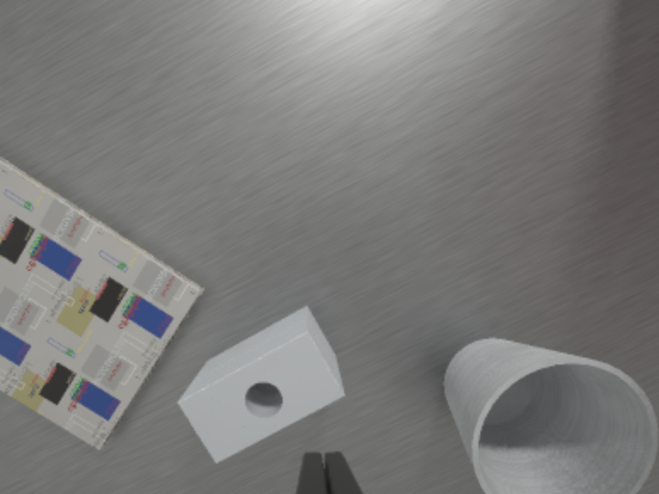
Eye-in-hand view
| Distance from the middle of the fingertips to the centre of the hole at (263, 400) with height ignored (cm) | 2.9 |
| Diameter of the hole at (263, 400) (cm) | 2.0 |
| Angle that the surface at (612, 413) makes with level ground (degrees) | 80 |
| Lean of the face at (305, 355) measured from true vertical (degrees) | 90 |
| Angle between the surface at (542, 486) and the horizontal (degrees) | 80 |
